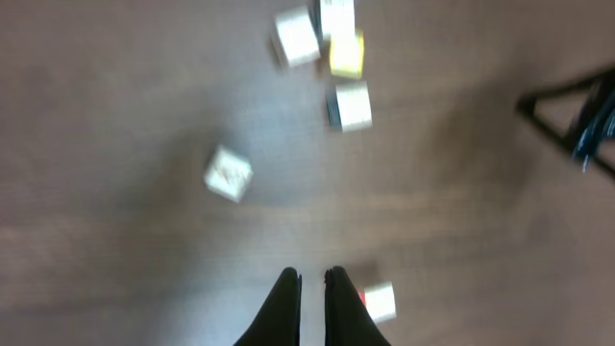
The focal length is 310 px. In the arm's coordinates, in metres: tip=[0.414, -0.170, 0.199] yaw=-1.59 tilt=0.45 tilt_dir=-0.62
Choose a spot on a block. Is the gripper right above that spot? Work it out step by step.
Block: pixel (227, 177)
Spot straight below the gripper: (248, 190)
Error right in the picture ≈ -0.019 m
Error up in the picture ≈ 0.016 m
Picture right, in the arm's axes = (cos(yaw), sin(yaw)) = (cos(-1.59), sin(-1.59)) = (-0.019, -1.000)
Picture up, in the arm's axes = (-sin(yaw), cos(yaw)) = (1.000, -0.019)
Move = error right * picture right + error up * picture up = -0.019 * (-0.019, -1.000) + 0.016 * (1.000, -0.019) = (0.016, 0.019) m
New position = tip + move = (0.414, -0.170) + (0.016, 0.019) = (0.430, -0.151) m
Distance to move = sqrt(0.016^2 + 0.019^2) = 0.025 m
Lined up (within 0.02 m)? 0.025 >= 0.02, so no
